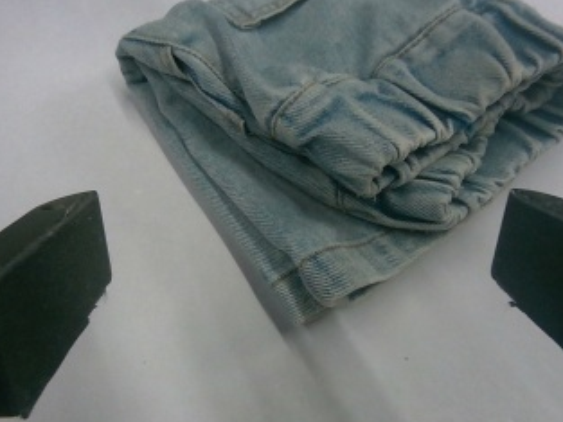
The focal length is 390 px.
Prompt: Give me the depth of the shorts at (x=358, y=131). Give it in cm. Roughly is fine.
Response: Approx. 13 centimetres.

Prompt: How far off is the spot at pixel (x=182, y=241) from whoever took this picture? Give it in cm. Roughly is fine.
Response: Approx. 16 centimetres.

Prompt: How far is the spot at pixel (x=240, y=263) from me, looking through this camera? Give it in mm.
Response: Approx. 160 millimetres.

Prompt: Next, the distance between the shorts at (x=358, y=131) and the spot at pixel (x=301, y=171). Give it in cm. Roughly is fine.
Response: Approx. 4 centimetres.

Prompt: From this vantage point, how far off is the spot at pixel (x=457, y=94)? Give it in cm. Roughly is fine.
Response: Approx. 15 centimetres.

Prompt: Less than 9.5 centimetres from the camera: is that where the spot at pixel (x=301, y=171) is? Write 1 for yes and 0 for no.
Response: 0

